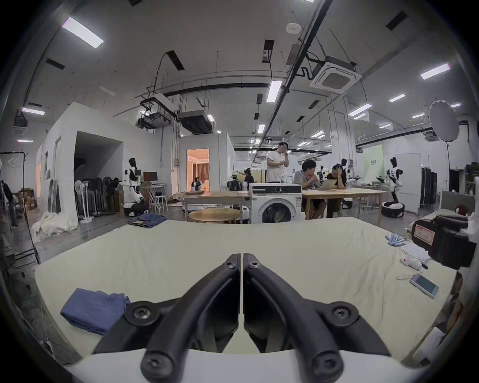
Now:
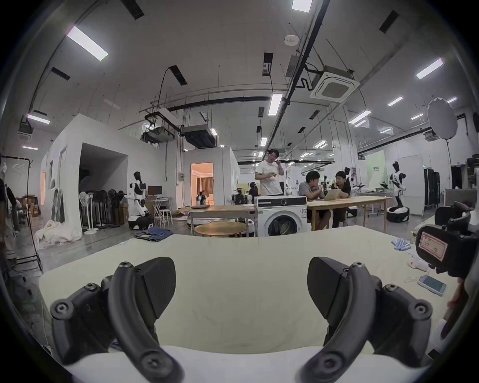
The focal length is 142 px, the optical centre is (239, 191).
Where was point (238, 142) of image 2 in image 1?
[235, 128]
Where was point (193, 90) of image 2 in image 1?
[190, 75]
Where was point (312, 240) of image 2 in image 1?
[304, 230]
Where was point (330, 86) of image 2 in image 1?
[331, 77]
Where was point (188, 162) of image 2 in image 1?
[184, 148]
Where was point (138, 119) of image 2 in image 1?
[133, 105]
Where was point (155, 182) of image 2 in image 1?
[151, 168]
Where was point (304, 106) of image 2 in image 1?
[304, 95]
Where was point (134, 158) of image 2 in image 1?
[130, 144]
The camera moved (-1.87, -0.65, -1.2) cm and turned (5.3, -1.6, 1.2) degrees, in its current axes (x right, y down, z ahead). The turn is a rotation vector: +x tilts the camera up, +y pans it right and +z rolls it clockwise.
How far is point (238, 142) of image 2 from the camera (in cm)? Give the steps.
Same point in image 1: (235, 128)
Lens distortion: small
Corrected for the turn = (235, 128) rotated by (-5.3, 1.6, -1.2) degrees = (238, 143)
Parallax in y = 143 - 142 = 1 px, too small to triangulate
Estimated depth ≈ 937.1 cm
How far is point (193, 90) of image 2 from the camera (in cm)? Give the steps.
Same point in image 1: (190, 75)
Lens distortion: too large to triangulate
Estimated depth ≈ 488.2 cm
